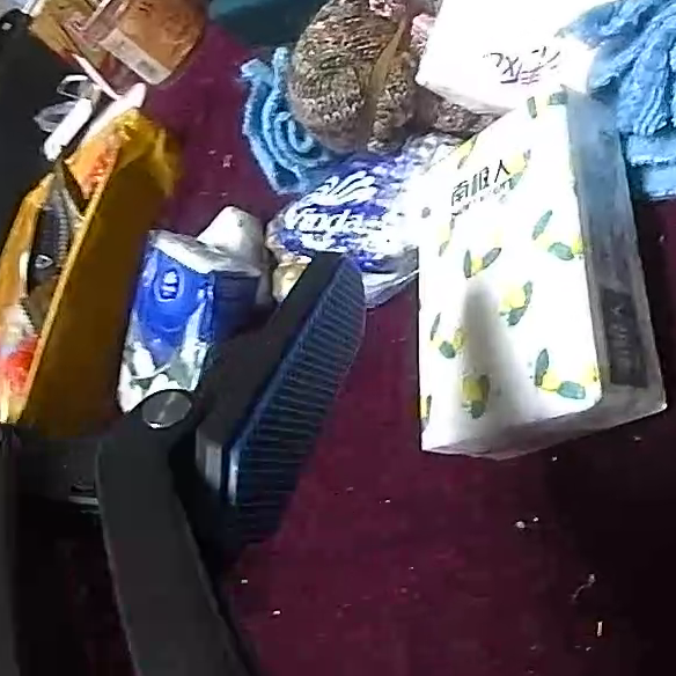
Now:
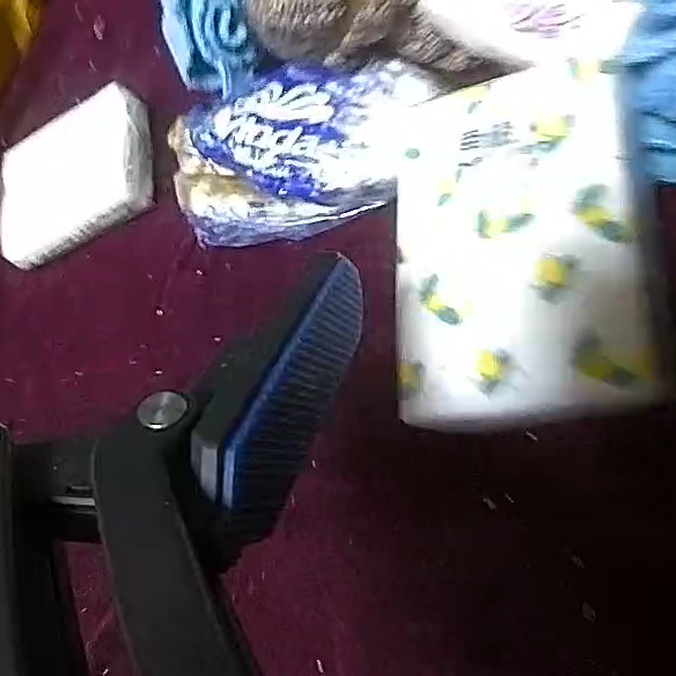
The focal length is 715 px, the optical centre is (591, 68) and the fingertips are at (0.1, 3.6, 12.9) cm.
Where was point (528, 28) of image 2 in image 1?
[511, 78]
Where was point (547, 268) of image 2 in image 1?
[511, 295]
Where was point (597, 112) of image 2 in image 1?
[552, 143]
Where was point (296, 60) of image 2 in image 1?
[351, 153]
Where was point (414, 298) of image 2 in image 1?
[427, 338]
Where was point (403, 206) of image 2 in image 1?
[421, 261]
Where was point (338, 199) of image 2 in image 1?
[393, 266]
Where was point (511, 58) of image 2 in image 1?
[497, 109]
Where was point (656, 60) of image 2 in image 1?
[616, 80]
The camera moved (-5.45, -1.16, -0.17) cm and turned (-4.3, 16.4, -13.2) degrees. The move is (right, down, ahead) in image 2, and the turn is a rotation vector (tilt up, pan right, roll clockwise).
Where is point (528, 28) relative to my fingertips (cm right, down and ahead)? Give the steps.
Match in image 1: (511, 78)
Lens distortion: small
With the camera's turn undone = (511, 78) rotated by (4.3, -16.4, 13.2) degrees = (298, -22)
Shift in x = 298 - 528 = -230 px
Pixels from centre = 298 - 591 = -293 px
Depth = (focal length * move right - pixels from centre * move ahead) / shift = (715 * (-5.45) - (-293) * (-0.17)) / (-230) = (-3896.75 - 49.81) / (-230) = -3946.56 / (-230) = 17.2 cm
Right of the camera = (x - centre x) * depth / focal length = (528 - 591) * 17.2 / 715 = -1.5 cm
Down from the camera = (y - centre y) * depth / focal length = (28 - 68) * 17.2 / 715 = -1.0 cm
Offset = (right, down, depth) - fingertips = (-1.5, -1.0, 17.2) - (0.1, 3.6, 12.9) = (-1.6, -4.6, 4.3) cm
Between the fingers? no
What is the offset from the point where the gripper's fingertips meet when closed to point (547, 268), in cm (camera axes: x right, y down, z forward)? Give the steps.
Match in image 1: (511, 295)
Lens distortion: small
With the camera's turn undone = (511, 295) rotated by (4.3, -16.4, 13.2) degrees = (248, 204)
Shift in x = 248 - 547 = -299 px
Pixels from centre = 248 - 591 = -343 px
Depth = (focal length * move right - pixels from centre * move ahead) / shift = (715 * (-5.45) - (-343) * (-0.17)) / (-299) = (-3896.75 - 58.31) / (-299) = -3955.06 / (-299) = 13.2 cm
Right of the camera = (x - centre x) * depth / focal length = (547 - 591) * 13.2 / 715 = -0.8 cm
Down from the camera = (y - centre y) * depth / focal length = (268 - 68) * 13.2 / 715 = 3.7 cm
Offset = (right, down, depth) - fingertips = (-0.8, 3.7, 13.2) - (0.1, 3.6, 12.9) = (-0.9, 0.1, 0.3) cm
Between the fingers? yes
